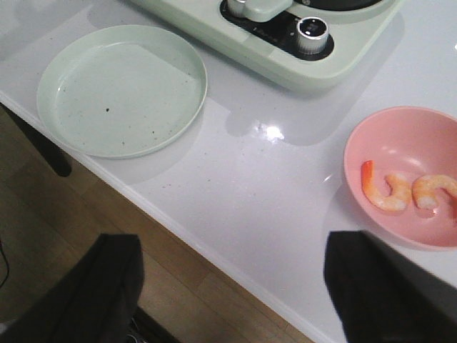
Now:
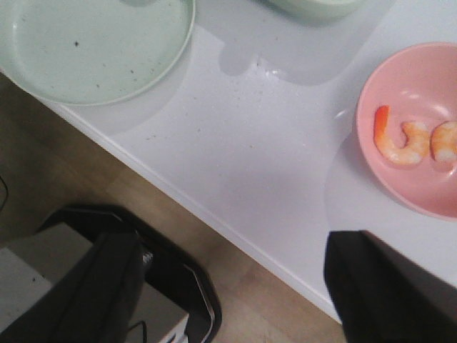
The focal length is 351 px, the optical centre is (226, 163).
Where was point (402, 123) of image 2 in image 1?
[385, 176]
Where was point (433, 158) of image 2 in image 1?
[416, 206]
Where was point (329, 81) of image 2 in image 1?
[320, 142]
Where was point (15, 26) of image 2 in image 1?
[57, 97]
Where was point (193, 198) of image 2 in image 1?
[202, 239]
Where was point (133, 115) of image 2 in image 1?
[151, 167]
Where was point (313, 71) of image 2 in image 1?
[306, 134]
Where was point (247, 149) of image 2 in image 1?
[251, 197]
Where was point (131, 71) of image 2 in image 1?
[152, 132]
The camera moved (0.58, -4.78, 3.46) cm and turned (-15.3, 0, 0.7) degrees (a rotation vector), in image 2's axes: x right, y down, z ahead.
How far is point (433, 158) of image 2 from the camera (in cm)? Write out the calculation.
Same point in image 1: (416, 206)
Lens distortion: small
Corrected for the turn = (416, 206) rotated by (15.3, 0, -0.7) degrees = (417, 109)
Parallax in y = 109 - 158 = -49 px
Pixels from centre = 109 - 163 = -54 px
Depth = (focal length * move down - pixels from centre * move ahead) / parallax = (351 * (-4.78) - (-54) * 3.46) / (-49) = (-1677.78 - (-186.84)) / (-49) = -1490.94 / (-49) = 30.4 cm
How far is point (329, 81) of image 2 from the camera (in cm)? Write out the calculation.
Same point in image 1: (320, 142)
Lens distortion: small
Corrected for the turn = (320, 142) rotated by (15.3, 0, -0.7) degrees = (324, 43)
Parallax in y = 43 - 81 = -38 px
Pixels from centre = 43 - 163 = -120 px
Depth = (focal length * move down - pixels from centre * move ahead) / parallax = (351 * (-4.78) - (-120) * 3.46) / (-38) = (-1677.78 - (-415.2)) / (-38) = -1262.58 / (-38) = 33.2 cm
